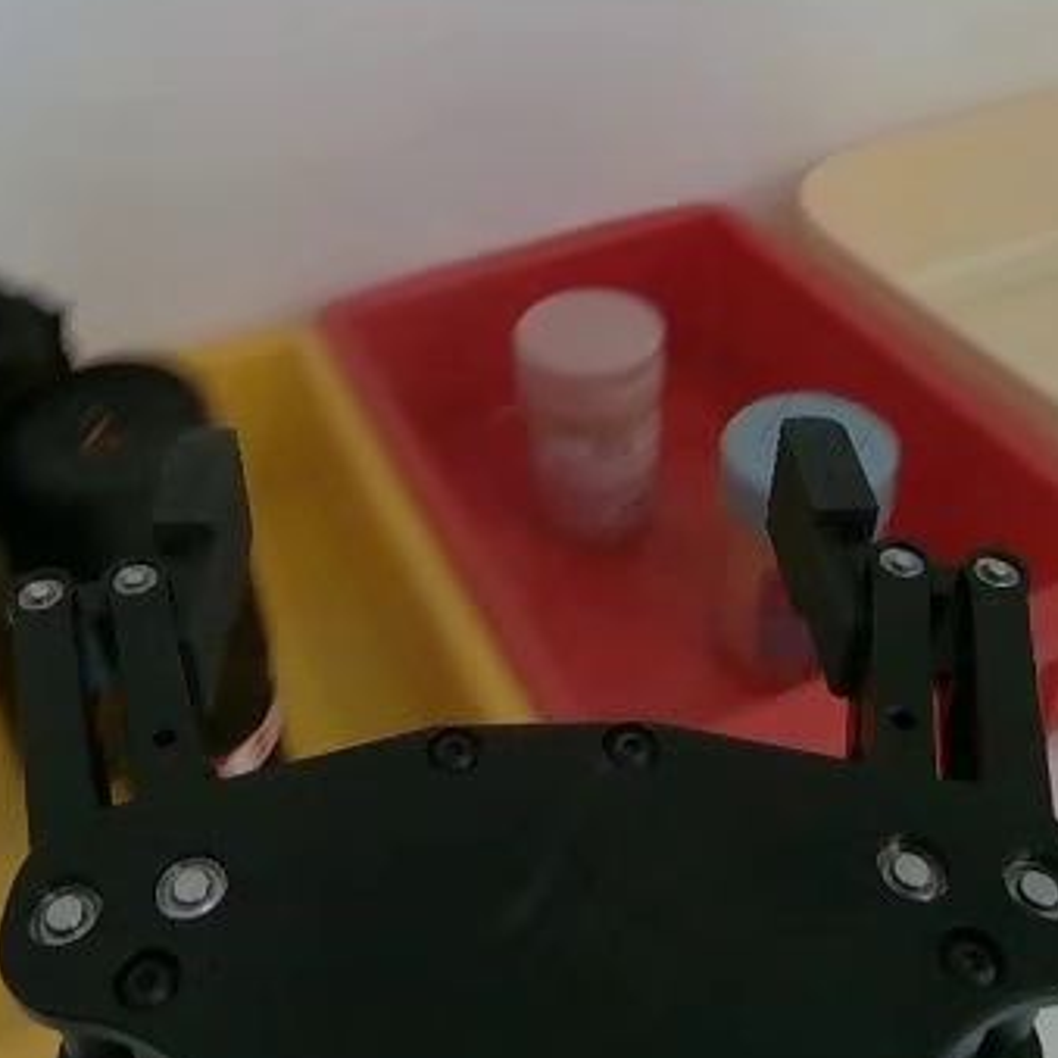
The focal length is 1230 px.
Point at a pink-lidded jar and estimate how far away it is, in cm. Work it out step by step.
Position in the image: (585, 341)
Opposite edges: (588, 288), (588, 538)
Size in pixels = 538 − 288 = 250 px
Actual size ≈ 9.2 cm
Depth = focal length × actual size ÷ size in pixels = 1230 × 9.2 ÷ 250 = 45.3 cm
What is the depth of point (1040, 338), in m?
0.568
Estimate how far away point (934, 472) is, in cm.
42.6
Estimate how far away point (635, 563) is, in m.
0.452
